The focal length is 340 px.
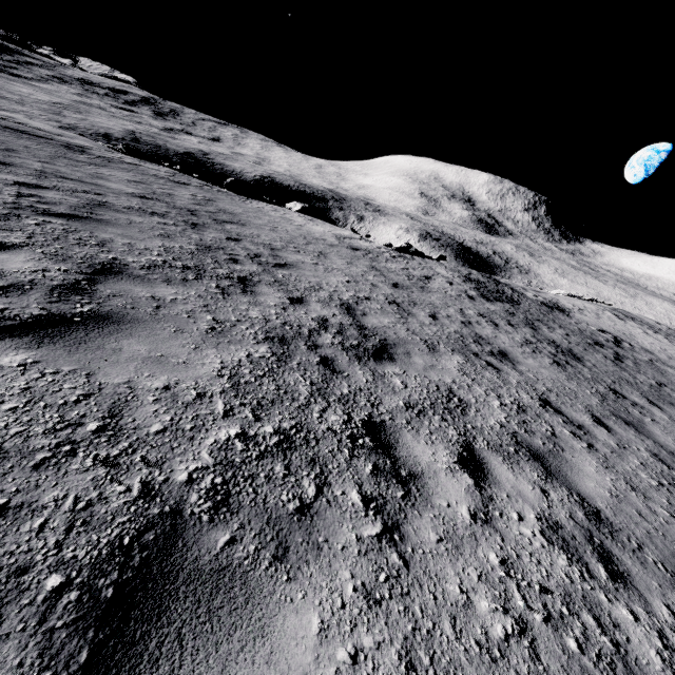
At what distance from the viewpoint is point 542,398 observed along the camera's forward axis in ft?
19.8

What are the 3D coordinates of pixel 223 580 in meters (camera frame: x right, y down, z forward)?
(-0.56, 1.20, 1.66)

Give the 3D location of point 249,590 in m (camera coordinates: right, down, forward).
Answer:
(-0.44, 1.25, 1.67)

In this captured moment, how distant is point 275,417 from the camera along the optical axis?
2971mm

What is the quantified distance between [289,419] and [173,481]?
1135 mm

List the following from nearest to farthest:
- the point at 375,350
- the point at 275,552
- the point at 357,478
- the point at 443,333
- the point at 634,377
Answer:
1. the point at 275,552
2. the point at 357,478
3. the point at 375,350
4. the point at 443,333
5. the point at 634,377

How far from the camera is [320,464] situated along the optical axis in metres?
2.65

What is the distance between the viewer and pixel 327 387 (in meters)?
3.79

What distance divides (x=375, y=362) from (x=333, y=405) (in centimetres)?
166

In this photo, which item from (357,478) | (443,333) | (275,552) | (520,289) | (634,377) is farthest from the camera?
(520,289)

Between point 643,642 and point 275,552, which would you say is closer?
point 275,552

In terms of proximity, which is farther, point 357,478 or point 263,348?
point 263,348

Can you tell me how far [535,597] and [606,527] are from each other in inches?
62.3

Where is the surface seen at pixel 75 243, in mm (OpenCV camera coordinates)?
(-3749, -1350, 4828)

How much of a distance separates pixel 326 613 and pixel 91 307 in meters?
3.45

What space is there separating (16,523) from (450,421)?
382 centimetres

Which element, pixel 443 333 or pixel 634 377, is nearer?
pixel 443 333

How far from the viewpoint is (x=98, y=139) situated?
69.4m

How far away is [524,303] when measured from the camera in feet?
53.7

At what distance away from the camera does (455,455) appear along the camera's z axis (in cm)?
345

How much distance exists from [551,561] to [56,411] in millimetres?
3653

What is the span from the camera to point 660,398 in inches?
361

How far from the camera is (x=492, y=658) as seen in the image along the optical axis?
177cm
